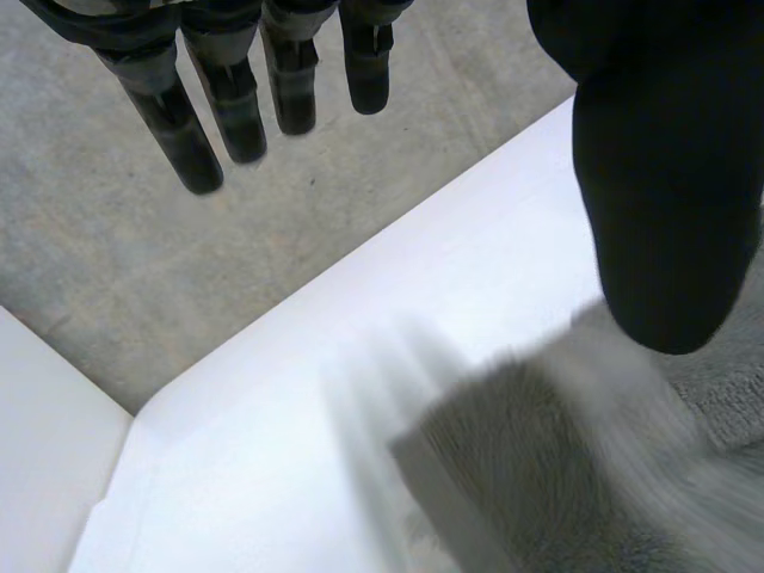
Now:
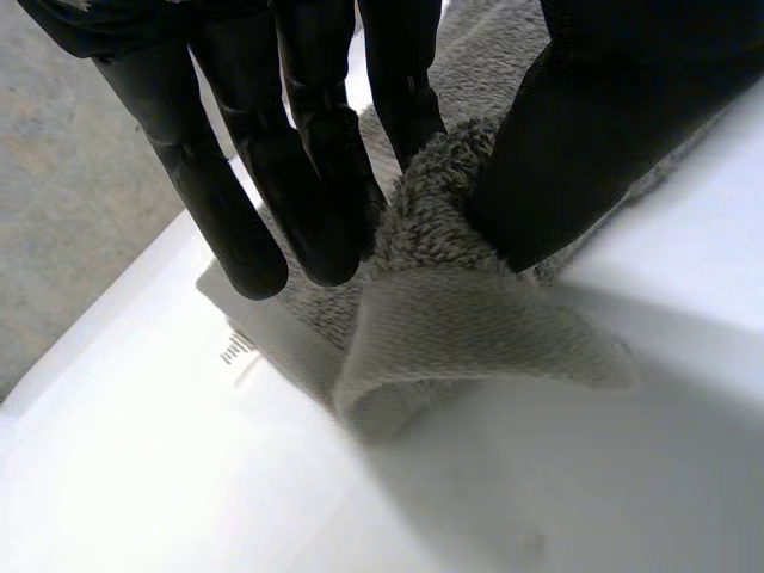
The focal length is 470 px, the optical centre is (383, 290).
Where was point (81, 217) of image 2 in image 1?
[243, 256]
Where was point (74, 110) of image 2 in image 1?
[262, 159]
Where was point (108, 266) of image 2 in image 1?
[254, 304]
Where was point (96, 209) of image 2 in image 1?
[257, 250]
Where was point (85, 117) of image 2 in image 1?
[269, 166]
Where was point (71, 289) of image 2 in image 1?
[217, 319]
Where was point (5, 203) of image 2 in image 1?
[184, 234]
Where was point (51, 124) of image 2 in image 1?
[240, 170]
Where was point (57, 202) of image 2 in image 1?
[226, 239]
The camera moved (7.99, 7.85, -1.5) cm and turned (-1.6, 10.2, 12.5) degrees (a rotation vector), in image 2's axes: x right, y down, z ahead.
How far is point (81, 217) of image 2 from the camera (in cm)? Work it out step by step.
Match in image 1: (243, 256)
Lens distortion: small
Corrected for the turn = (243, 256) rotated by (1.6, -10.2, -12.5) degrees = (140, 283)
Shift in y = 283 - 217 = 66 px
Pixels from centre = 283 - 290 = -7 px
Depth = (focal length * move down - pixels from centre * move ahead) / shift = (470 * 7.85 - (-7) * (-1.5)) / 66 = (3689.5 - 10.5) / 66 = 3679 / 66 = 55.7 cm
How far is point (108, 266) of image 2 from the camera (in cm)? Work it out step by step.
Match in image 1: (254, 304)
Lens distortion: small
Corrected for the turn = (254, 304) rotated by (1.6, -10.2, -12.5) degrees = (165, 330)
Shift in y = 330 - 266 = 64 px
Pixels from centre = 330 - 290 = 40 px
Depth = (focal length * move down - pixels from centre * move ahead) / shift = (470 * 7.85 - 40 * (-1.5)) / 64 = (3689.5 - (-60)) / 64 = 3749.5 / 64 = 58.6 cm
